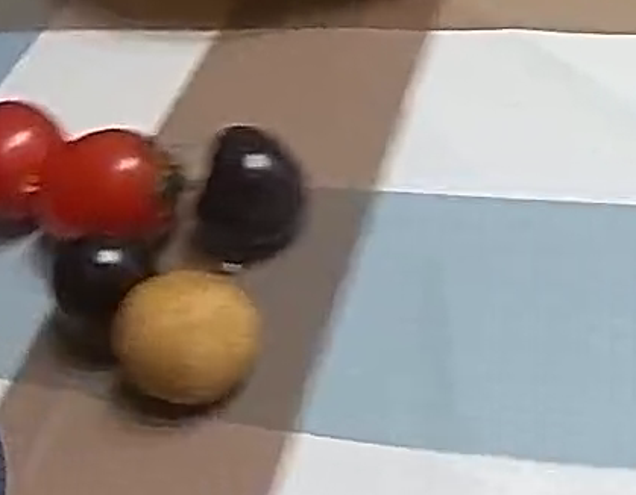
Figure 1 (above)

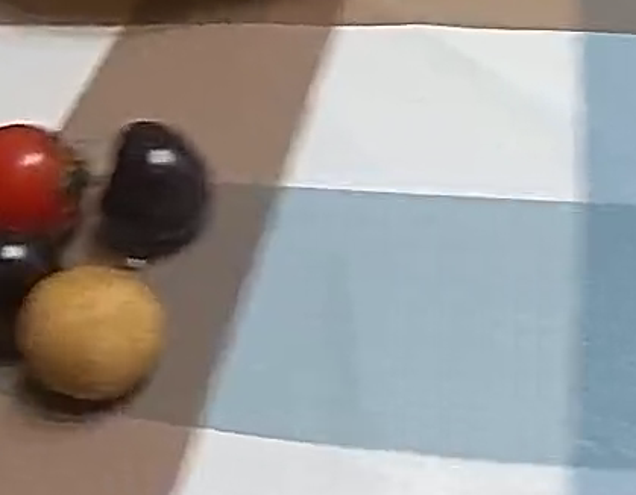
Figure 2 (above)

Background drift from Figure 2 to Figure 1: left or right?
right

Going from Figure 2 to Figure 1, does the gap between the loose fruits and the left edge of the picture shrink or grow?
grow

